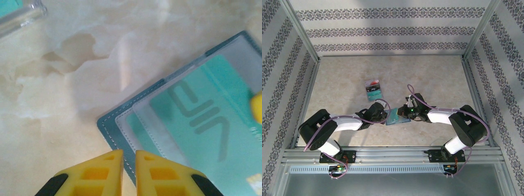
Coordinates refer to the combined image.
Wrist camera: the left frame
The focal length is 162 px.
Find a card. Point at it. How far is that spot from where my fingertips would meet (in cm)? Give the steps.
Where the fingertips would meet: at (129, 158), depth ≈ 9.4 cm
Card: at (192, 122), depth ≈ 11.7 cm
Ahead = object depth − fingertip depth = 11.7 − 9.4 = 2.3 cm
Right of the fingertips ≈ 4.6 cm
Down from the fingertips ≈ -1.7 cm
Distance = √(ahead² + right² + down²) = √(2.3² + 4.6² + (-1.7)²) = 5.4 cm
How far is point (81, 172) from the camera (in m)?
0.066
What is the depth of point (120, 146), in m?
0.106
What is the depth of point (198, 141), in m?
0.113
